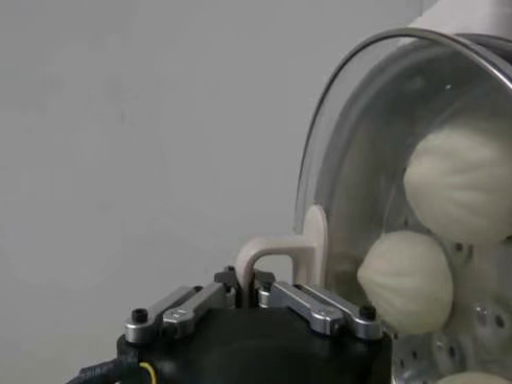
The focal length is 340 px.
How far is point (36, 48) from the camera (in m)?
0.487
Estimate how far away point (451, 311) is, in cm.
23.7
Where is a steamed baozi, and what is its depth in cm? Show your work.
Pixel: (405, 282)
Endpoints: (371, 302), (447, 263)
Size in the image = √((447 - 371)² + (302 - 263)²) = 85 px
True size ≈ 6.1 cm
Distance = focal length · true size / size in the image = 340 · 6.1 / 85 = 24.4 cm
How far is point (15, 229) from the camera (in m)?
0.500
